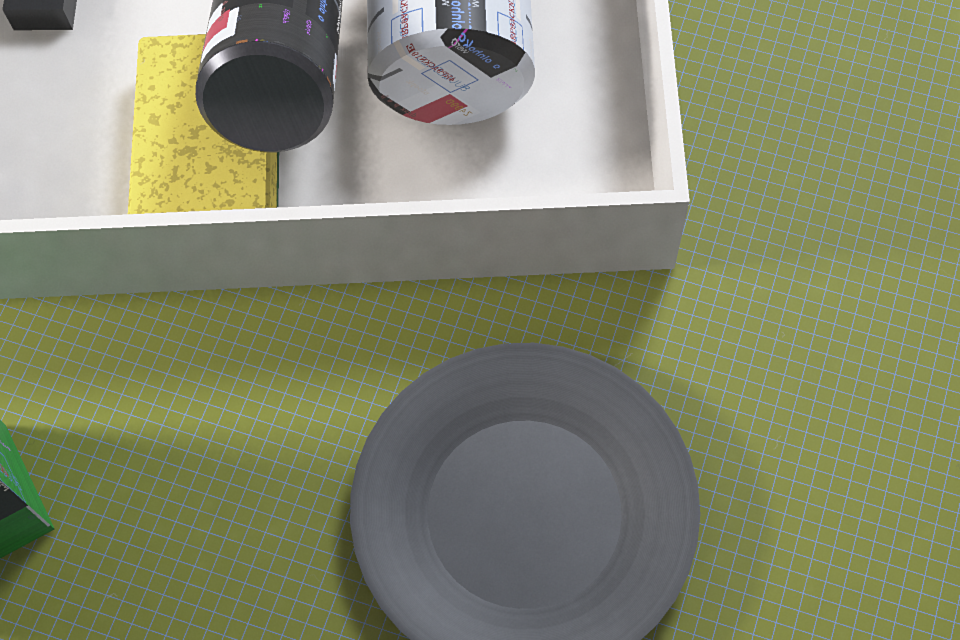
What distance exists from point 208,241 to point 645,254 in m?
0.222

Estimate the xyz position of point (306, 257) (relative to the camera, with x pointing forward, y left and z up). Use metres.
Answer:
(0.737, 0.088, 0.032)

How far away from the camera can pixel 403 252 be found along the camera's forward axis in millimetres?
736

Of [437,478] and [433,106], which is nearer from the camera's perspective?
[437,478]

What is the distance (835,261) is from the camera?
0.765 metres

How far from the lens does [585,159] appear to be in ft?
2.592

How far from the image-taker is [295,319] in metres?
0.760

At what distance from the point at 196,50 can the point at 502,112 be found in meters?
0.170

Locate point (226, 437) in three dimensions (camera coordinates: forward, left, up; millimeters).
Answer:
(735, 129, -60)

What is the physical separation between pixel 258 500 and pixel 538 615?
5.93 inches

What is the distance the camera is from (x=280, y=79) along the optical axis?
26.99 inches

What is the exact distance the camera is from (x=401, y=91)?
0.761 m

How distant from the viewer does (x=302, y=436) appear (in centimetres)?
73.4

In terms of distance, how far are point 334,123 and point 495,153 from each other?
91 mm

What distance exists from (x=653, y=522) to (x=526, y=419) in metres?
0.083

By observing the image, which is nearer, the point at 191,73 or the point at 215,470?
the point at 215,470

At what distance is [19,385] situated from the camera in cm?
74.9

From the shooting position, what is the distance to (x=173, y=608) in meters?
0.701

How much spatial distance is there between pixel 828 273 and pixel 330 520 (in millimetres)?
289

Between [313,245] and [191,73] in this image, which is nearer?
[313,245]

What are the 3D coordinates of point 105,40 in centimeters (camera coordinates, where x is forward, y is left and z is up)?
(82.9, 21.4, 16.0)
